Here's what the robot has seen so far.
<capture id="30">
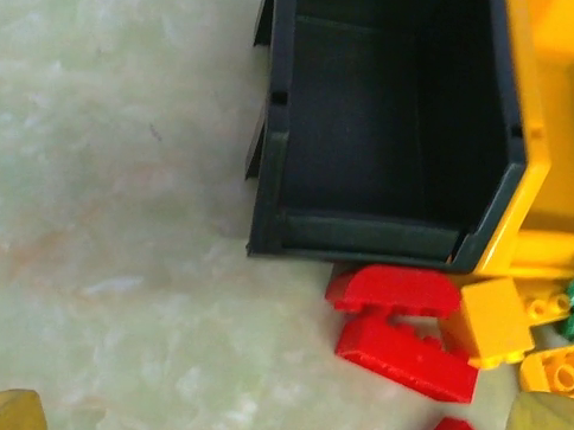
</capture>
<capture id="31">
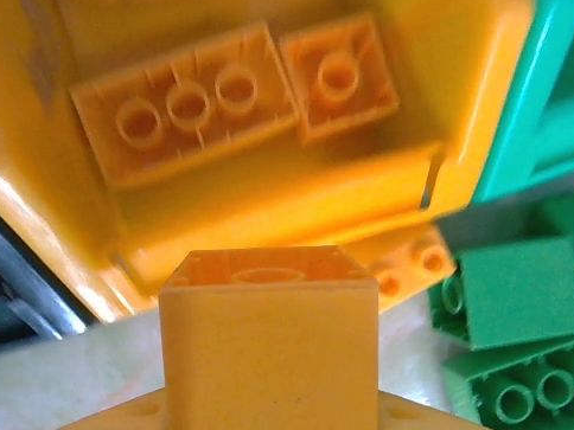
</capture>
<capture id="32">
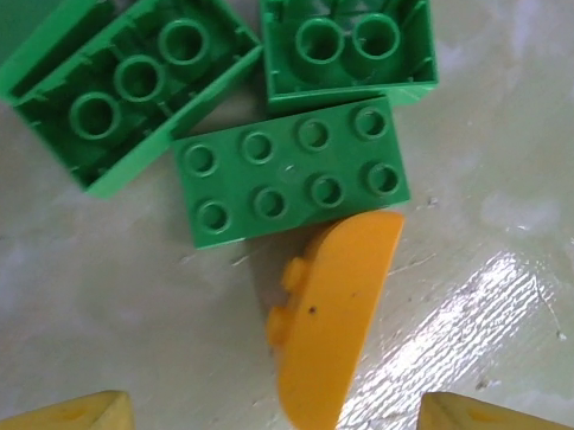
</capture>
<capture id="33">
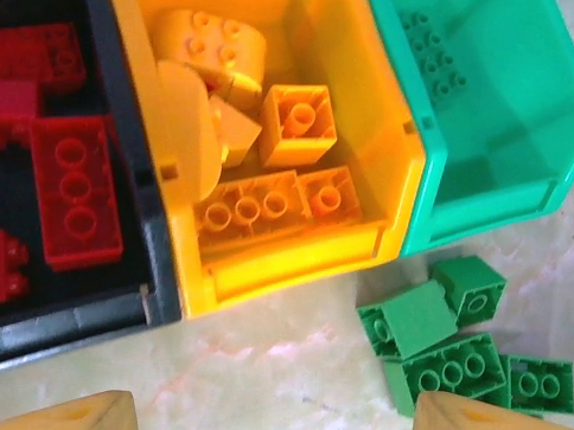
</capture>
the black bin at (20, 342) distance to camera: 189 millimetres
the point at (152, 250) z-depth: 186 millimetres
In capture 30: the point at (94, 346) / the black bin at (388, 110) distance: 221 millimetres
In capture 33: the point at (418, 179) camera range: 227 millimetres
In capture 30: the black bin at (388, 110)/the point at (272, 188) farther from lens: The black bin at (388, 110)
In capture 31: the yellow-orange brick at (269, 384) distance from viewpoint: 69 millimetres
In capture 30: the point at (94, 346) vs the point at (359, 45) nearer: The point at (94, 346)
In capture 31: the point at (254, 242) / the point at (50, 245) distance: 54 millimetres
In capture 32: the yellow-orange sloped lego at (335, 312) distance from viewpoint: 119 millimetres
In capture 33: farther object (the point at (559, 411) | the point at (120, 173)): The point at (559, 411)
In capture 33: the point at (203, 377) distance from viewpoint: 242 millimetres
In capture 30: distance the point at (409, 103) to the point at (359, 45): 51 millimetres
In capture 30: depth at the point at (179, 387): 224 millimetres
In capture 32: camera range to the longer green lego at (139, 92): 134 millimetres
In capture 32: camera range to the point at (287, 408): 117 millimetres
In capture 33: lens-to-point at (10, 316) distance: 185 millimetres
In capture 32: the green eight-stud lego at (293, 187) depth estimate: 132 millimetres
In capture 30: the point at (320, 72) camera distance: 300 millimetres
